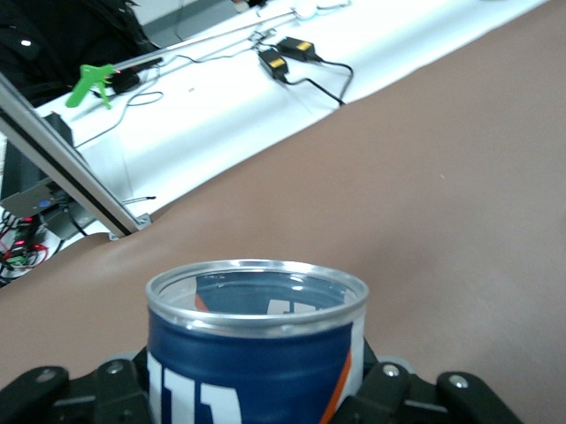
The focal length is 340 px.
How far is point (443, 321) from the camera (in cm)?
41.6
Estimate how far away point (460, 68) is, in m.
0.695
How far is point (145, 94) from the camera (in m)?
0.947
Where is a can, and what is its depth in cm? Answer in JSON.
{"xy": [256, 340], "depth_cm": 8.9}
